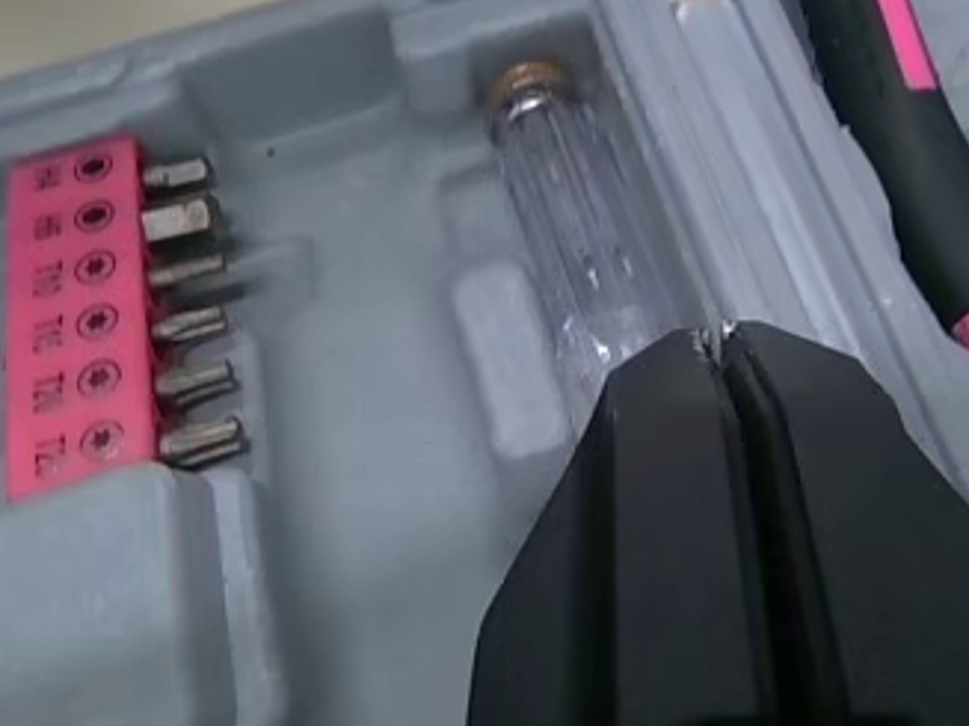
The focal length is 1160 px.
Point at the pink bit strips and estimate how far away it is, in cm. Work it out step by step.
Pixel: (114, 297)
Opposite edges: (3, 321), (145, 314)
Size in the image = sqrt((145 - 3)^2 + (321 - 314)^2) = 142 px
Actual size ≈ 1.7 cm
Distance from the camera = focal length * actual size / size in the image = 1160 * 1.7 / 142 = 13.9 cm
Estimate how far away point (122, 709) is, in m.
0.108
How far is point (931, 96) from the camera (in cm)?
13.9
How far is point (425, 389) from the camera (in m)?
0.133
